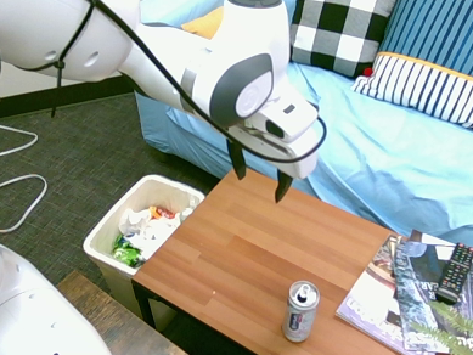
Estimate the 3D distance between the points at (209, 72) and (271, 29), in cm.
9.8
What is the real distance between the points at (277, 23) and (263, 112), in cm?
12.2
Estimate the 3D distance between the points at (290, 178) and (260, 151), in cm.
6.8
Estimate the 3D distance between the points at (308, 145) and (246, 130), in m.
0.111
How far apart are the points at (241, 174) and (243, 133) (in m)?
0.116
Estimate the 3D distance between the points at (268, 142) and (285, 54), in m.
0.147
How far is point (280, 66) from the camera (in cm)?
62.6
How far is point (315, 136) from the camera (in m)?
0.689
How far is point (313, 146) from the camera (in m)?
0.691
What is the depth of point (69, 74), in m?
0.379
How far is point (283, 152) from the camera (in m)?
0.711
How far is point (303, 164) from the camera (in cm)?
69.2
